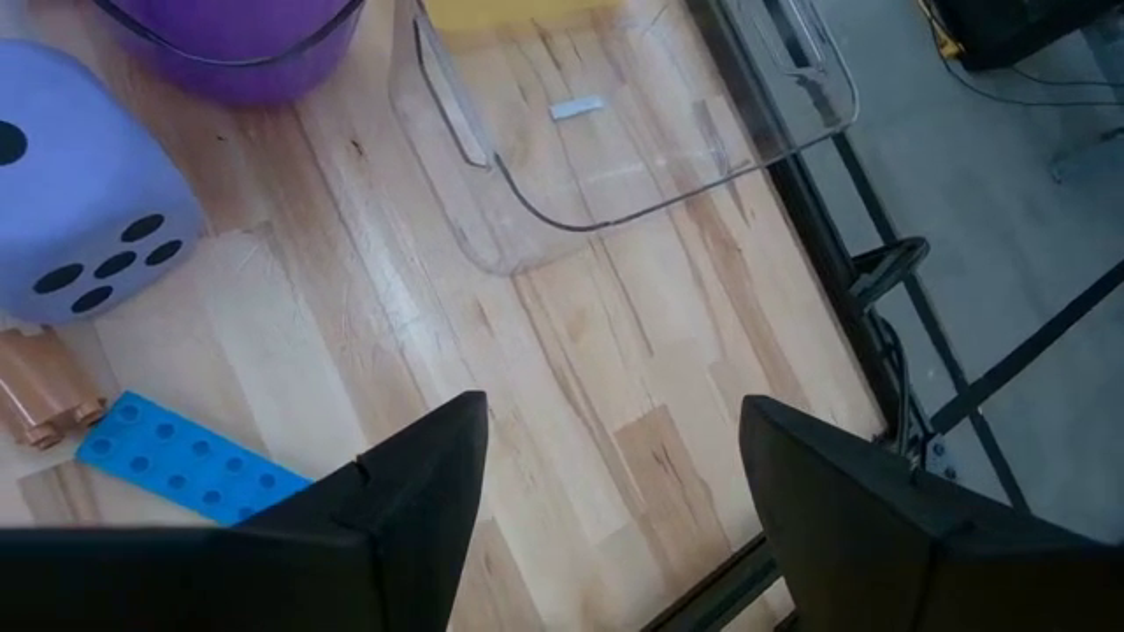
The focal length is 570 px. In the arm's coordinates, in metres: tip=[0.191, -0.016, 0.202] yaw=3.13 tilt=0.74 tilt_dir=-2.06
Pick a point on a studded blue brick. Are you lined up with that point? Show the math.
Studded blue brick: pixel (150, 446)
Going straight down, the gripper lands at: (420, 457)
Offset right in the picture: about -0.120 m
Offset up in the picture: about 0.001 m
Picture right, in the arm's axes = (cos(yaw), sin(yaw)) = (cos(3.13), sin(3.13)) = (-1.000, 0.012)
Picture up, in the arm's axes = (-sin(yaw), cos(yaw)) = (-0.012, -1.000)
Move = offset right * picture right + offset up * picture up = -0.120 * (-1.000, 0.012) + 0.001 * (-0.012, -1.000) = (0.120, -0.002) m
Goal = tip + move = (0.191, -0.016) + (0.120, -0.002) = (0.311, -0.018) m
Length of the move = sqrt(0.120^2 + (-0.002)^2) = 0.120 m
Lined up (within 0.02 m)? 0.120 >= 0.02, so no
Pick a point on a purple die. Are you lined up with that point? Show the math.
Purple die: pixel (99, 208)
Going straight down, the gripper lands at: (420, 457)
Offset right in the picture: about -0.135 m
Offset up in the picture: about 0.081 m
Picture right, in the arm's axes = (cos(yaw), sin(yaw)) = (cos(3.13), sin(3.13)) = (-1.000, 0.012)
Picture up, in the arm's axes = (-sin(yaw), cos(yaw)) = (-0.012, -1.000)
Move = offset right * picture right + offset up * picture up = -0.135 * (-1.000, 0.012) + 0.081 * (-0.012, -1.000) = (0.134, -0.083) m
Goal = tip + move = (0.191, -0.016) + (0.134, -0.083) = (0.325, -0.099) m
Length of the move = sqrt(0.134^2 + (-0.083)^2) = 0.158 m
Lined up (within 0.02 m)? 0.158 >= 0.02, so no
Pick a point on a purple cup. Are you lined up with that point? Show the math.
Purple cup: pixel (248, 51)
Going straight down, the gripper lands at: (420, 457)
Offset right in the picture: about -0.097 m
Offset up in the picture: about 0.156 m
Picture right, in the arm's axes = (cos(yaw), sin(yaw)) = (cos(3.13), sin(3.13)) = (-1.000, 0.012)
Picture up, in the arm's axes = (-sin(yaw), cos(yaw)) = (-0.012, -1.000)
Move = offset right * picture right + offset up * picture up = -0.097 * (-1.000, 0.012) + 0.156 * (-0.012, -1.000) = (0.095, -0.157) m
Goal = tip + move = (0.191, -0.016) + (0.095, -0.157) = (0.286, -0.173) m
Length of the move = sqrt(0.095^2 + (-0.157)^2) = 0.184 m
Lined up (within 0.02 m)? 0.184 >= 0.02, so no
